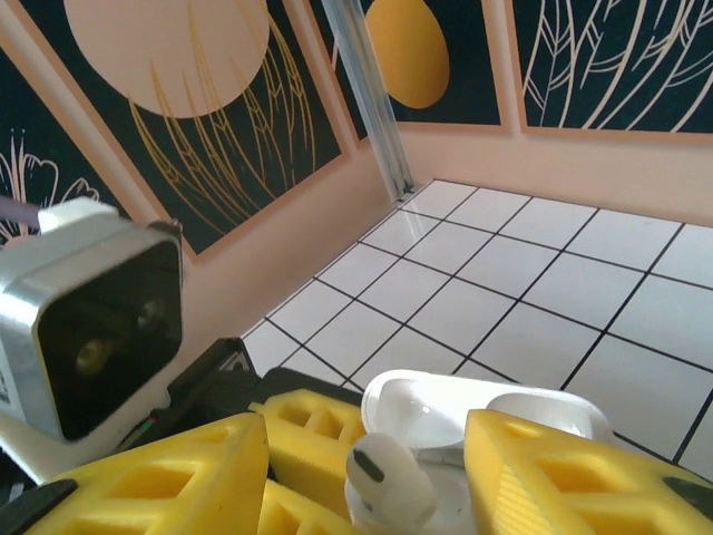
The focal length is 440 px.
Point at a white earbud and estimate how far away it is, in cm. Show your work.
Position in the image: (394, 489)
Endpoints: (365, 502), (417, 464)
Apparent size = √((417 - 365)² + (502 - 464)²) = 64 px
Actual size ≈ 1.4 cm
Distance from the camera = focal length × actual size / apparent size = 440 × 1.4 / 64 = 9.6 cm
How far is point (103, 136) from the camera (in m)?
0.544
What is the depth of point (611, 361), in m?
0.423
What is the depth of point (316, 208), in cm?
77.5
